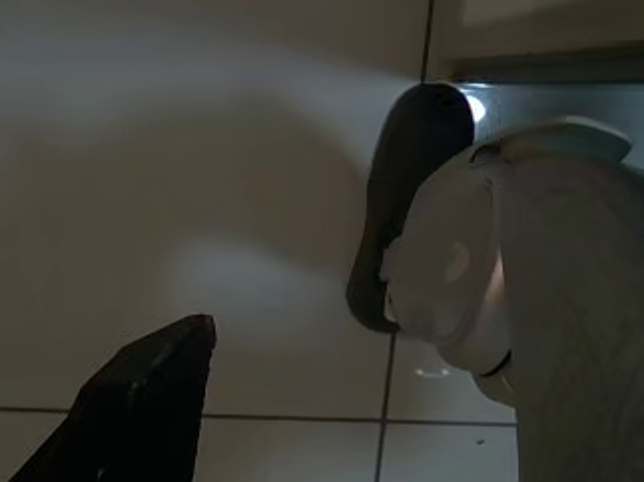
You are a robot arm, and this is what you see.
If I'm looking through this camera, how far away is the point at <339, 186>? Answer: 60 cm.
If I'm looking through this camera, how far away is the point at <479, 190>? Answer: 30 cm.
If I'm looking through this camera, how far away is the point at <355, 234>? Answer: 60 cm.
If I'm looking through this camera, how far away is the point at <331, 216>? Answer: 60 cm.
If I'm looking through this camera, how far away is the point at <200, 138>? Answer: 58 cm.
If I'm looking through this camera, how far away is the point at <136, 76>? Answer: 57 cm.
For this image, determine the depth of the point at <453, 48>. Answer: 58 cm.
